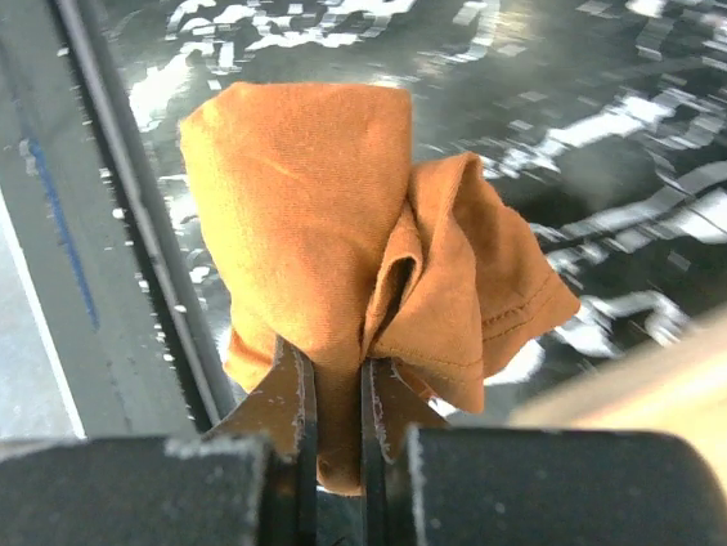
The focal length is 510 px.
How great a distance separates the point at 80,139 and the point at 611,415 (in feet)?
1.136

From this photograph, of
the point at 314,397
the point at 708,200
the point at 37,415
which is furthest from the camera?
the point at 37,415

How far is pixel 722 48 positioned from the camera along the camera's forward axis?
0.174m

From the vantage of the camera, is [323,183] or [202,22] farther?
[202,22]

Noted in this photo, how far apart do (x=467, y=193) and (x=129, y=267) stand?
0.880ft

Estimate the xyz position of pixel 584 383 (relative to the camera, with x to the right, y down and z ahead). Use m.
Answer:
(0.091, 0.045, 0.209)

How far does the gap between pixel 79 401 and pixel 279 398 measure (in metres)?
0.346

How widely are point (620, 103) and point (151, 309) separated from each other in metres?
0.282

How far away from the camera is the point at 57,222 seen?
0.350 meters

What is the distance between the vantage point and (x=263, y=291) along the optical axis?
113 millimetres

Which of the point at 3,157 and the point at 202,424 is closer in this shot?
the point at 202,424

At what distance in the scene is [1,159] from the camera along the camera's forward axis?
36.7 centimetres

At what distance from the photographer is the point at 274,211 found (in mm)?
108

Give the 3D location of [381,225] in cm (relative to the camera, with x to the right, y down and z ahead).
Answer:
(0.4, -1.0, 11.2)

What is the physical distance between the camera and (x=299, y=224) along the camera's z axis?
0.108 metres

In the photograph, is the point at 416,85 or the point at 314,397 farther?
the point at 416,85

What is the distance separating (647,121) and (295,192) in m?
0.147

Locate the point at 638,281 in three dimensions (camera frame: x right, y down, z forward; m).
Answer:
(0.106, 0.003, 0.195)

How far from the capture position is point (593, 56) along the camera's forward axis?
19.1 cm

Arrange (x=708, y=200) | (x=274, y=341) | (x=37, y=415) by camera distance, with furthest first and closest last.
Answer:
(x=37, y=415) > (x=708, y=200) > (x=274, y=341)

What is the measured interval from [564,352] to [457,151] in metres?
0.096

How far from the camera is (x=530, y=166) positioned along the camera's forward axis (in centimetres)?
20.7

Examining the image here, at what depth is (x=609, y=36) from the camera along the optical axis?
0.616ft
